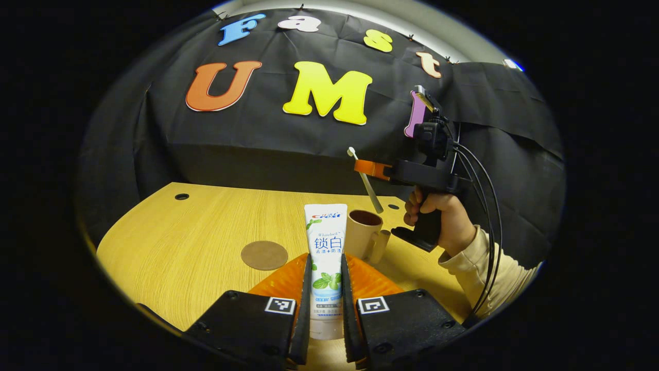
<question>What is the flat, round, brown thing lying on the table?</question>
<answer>Probably a coaster.</answer>
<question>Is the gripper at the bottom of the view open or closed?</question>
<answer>It is partly closed, with its jaws around an upright tube.</answer>
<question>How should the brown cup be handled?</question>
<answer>Keep it upright and grip it gently.</answer>
<question>Guess how far the spot at pixel (359,180) is from the lens.</question>
<answer>The spot at pixel (359,180) lies at roughly 0.720 meters from the camera.</answer>
